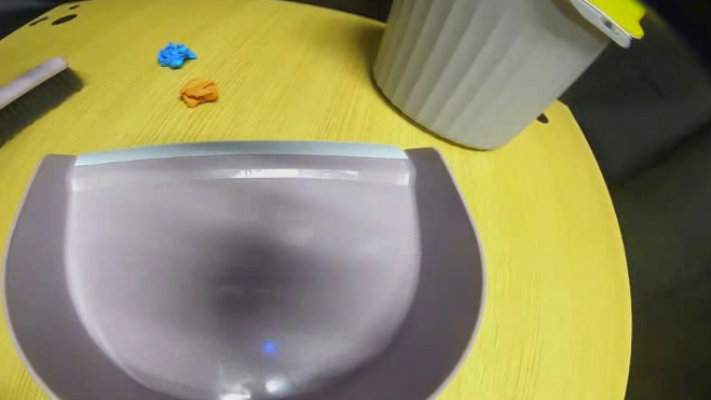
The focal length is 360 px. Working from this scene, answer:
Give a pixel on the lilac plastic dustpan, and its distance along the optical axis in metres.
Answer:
(244, 285), 0.142 metres

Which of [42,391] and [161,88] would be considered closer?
[42,391]

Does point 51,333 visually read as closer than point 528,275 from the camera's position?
Yes

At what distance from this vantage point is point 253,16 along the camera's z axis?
1.500ft

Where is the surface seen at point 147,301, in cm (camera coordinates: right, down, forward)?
(-8.9, 4.8, 12.3)

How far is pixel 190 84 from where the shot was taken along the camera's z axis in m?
0.287

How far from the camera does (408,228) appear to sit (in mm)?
177

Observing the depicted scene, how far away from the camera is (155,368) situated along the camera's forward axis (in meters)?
0.108

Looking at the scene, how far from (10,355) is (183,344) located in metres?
0.166

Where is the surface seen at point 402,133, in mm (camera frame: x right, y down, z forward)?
(49, -74, 332)

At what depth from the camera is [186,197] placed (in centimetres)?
15.2

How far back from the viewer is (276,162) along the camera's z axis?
169 millimetres

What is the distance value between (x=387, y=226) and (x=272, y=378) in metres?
0.099

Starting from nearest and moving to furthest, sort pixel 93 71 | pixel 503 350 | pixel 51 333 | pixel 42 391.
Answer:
1. pixel 51 333
2. pixel 42 391
3. pixel 503 350
4. pixel 93 71

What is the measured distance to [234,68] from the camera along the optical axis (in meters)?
0.348

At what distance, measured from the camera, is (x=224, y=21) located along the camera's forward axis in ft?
1.424

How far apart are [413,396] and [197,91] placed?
1.022 feet

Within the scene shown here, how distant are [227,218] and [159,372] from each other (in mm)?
87
